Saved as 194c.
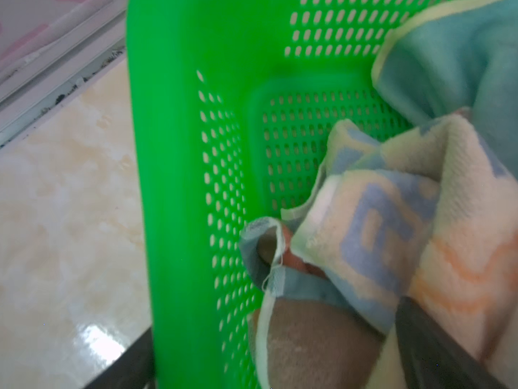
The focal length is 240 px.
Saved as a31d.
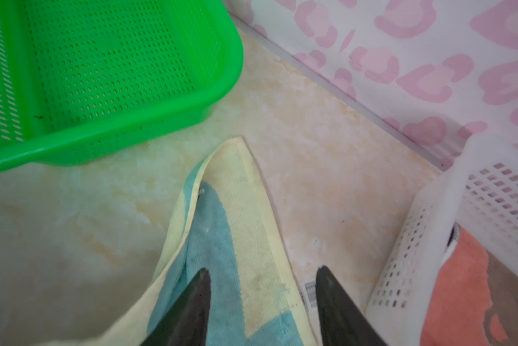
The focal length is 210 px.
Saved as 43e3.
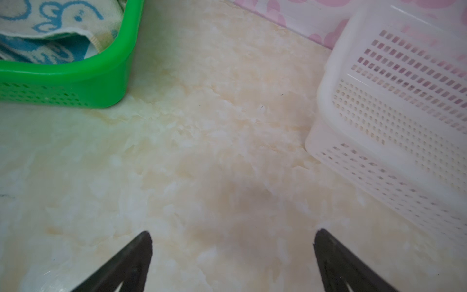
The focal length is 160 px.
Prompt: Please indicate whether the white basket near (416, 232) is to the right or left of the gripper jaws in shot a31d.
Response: Right

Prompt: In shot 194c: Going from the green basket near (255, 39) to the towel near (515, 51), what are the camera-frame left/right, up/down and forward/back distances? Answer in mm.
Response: 138 mm right, 6 mm down, 1 mm back

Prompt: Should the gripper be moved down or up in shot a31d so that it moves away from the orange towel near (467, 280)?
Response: Up

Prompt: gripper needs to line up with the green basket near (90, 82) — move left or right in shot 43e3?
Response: Left

